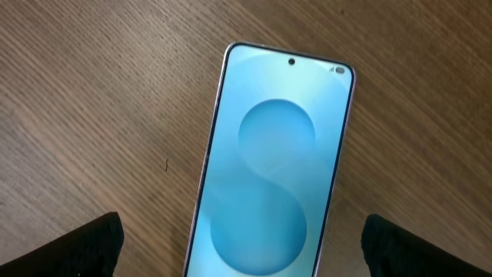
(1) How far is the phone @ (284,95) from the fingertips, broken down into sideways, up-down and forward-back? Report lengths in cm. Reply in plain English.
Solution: 2.2 cm to the right, 3.3 cm up and 6.5 cm forward, relative to the hand.
